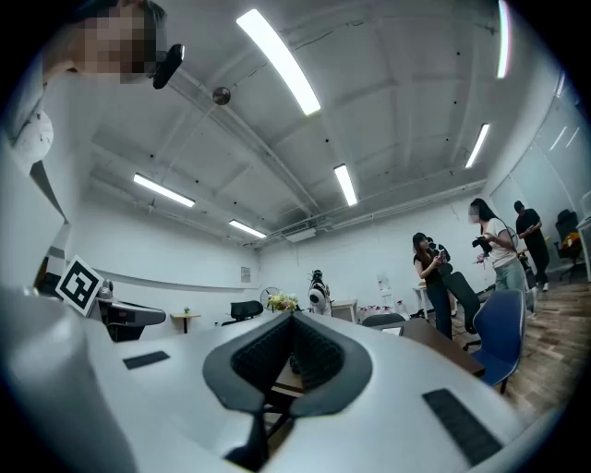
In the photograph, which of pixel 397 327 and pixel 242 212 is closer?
pixel 397 327

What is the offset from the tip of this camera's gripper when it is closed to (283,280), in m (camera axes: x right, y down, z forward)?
(-0.363, 1.245, 4.324)

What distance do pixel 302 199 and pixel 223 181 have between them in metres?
1.894

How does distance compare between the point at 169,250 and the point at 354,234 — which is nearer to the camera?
the point at 169,250

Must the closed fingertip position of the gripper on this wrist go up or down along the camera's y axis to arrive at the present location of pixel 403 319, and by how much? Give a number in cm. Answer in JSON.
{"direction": "down", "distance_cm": 60.3}

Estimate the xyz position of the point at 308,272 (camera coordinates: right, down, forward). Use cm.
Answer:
(40.4, 94.1, 408.0)

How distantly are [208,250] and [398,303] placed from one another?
15.994ft

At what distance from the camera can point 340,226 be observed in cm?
361.1

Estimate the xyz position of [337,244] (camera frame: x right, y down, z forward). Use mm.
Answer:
(1205, 110, 3882)

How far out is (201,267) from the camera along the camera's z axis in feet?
10.605

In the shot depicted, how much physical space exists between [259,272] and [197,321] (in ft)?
8.851

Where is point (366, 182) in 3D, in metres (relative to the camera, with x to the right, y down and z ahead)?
(1.885, -1.548, 3.322)

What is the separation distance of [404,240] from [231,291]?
494.6 centimetres

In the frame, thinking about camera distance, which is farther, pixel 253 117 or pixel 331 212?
pixel 331 212

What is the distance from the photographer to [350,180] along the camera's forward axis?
217.9 centimetres

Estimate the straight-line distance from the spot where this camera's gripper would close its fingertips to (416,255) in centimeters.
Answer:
205.4

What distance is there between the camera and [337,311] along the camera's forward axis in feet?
10.999

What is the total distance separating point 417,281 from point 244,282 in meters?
4.879

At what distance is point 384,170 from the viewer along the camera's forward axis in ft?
9.706

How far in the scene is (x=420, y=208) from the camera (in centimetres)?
290.2

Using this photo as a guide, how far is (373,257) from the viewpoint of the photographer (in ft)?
10.697

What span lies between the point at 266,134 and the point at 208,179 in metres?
1.449

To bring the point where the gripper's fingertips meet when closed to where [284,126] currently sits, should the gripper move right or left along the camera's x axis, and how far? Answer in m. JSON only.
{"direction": "left", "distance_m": 0.162}

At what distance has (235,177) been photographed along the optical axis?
95.39 inches

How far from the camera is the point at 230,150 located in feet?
6.549

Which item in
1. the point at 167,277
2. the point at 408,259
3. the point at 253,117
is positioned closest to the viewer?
the point at 253,117

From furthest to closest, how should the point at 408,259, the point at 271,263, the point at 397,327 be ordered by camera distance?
the point at 271,263 > the point at 408,259 > the point at 397,327
